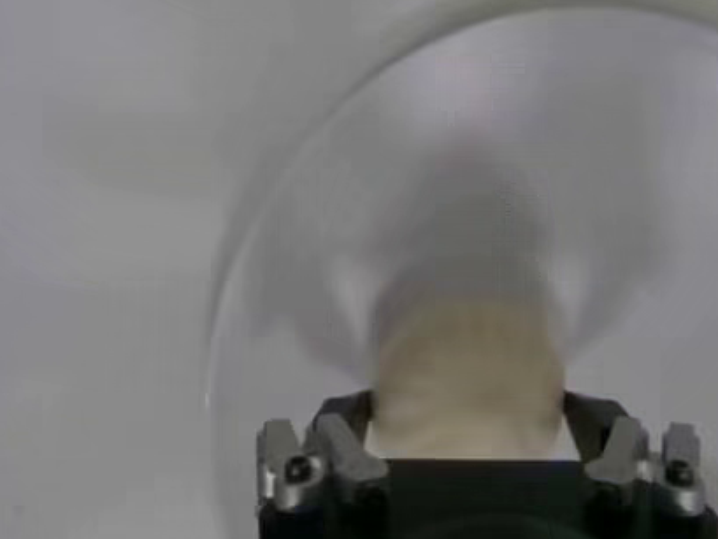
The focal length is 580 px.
Operator: What's the distance from my viewpoint to the surface at (437,160)?
Robot: 24.3 cm
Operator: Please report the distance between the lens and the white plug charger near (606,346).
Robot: I don't see any white plug charger in this image.
Operator: Depth reading at the plate near (717,244)?
Robot: 24.3 cm
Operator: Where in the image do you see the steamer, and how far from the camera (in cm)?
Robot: This photo doesn't show any steamer.
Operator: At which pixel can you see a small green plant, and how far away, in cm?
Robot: This image doesn't seem to have a small green plant in it.
